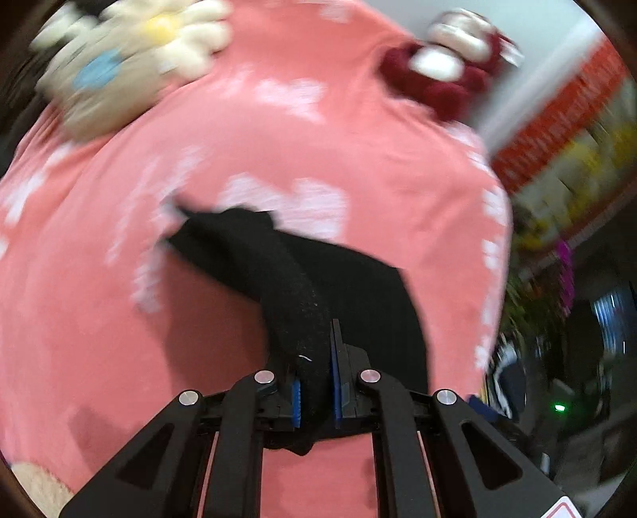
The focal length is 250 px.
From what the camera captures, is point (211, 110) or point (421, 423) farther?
point (211, 110)

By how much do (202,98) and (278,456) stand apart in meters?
0.75

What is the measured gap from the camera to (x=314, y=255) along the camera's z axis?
0.34m

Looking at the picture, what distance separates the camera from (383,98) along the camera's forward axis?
76.1 cm

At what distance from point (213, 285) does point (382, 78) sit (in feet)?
3.25

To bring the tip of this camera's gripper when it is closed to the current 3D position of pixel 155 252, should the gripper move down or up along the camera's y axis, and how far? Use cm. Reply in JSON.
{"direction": "up", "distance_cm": 5.2}

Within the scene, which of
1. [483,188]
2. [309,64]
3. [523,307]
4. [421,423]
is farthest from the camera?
[523,307]

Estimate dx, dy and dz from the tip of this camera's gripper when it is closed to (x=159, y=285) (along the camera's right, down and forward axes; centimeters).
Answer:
(-17.3, -1.5, 9.5)

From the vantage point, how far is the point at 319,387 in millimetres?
85

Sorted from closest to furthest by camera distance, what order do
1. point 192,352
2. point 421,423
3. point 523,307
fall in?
point 421,423, point 192,352, point 523,307

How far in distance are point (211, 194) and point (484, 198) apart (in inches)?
26.57

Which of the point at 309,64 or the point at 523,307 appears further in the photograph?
the point at 523,307

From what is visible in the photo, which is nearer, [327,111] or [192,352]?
[192,352]

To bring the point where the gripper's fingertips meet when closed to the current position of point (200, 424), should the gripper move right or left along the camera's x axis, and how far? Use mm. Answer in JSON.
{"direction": "left", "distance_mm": 37}

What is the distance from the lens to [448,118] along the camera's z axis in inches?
25.67

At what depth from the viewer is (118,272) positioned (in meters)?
0.21

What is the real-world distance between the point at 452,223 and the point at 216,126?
1.966ft

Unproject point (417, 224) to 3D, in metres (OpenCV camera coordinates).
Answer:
(0.244, -0.106, 0.578)

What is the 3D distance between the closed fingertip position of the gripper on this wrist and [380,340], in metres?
0.22

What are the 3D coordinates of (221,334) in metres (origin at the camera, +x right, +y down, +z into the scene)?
(-0.100, 0.067, 0.229)

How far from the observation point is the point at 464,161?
1.946ft

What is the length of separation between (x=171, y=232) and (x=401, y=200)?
545 mm

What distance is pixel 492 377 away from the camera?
35.74 inches

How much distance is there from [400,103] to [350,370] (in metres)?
1.00

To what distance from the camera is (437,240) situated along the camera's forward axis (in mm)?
562

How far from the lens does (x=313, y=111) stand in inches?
26.90

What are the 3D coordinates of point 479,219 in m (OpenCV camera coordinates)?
(0.439, -0.132, 0.570)
